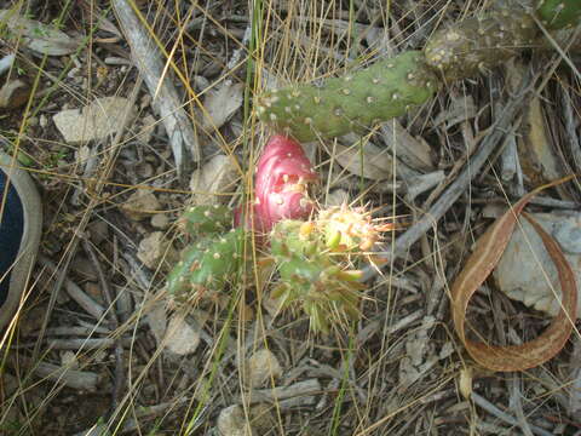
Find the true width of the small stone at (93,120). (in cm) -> It's about 2.2 centimetres across.
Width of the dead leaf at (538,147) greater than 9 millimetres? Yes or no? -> Yes.
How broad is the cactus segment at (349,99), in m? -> Looks like 0.028 metres.
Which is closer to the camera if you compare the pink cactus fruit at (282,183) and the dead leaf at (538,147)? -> The pink cactus fruit, it seems.
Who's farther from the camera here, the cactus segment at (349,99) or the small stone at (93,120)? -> I'd go with the small stone.
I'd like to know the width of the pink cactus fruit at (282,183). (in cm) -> It measures about 3.1 centimetres.
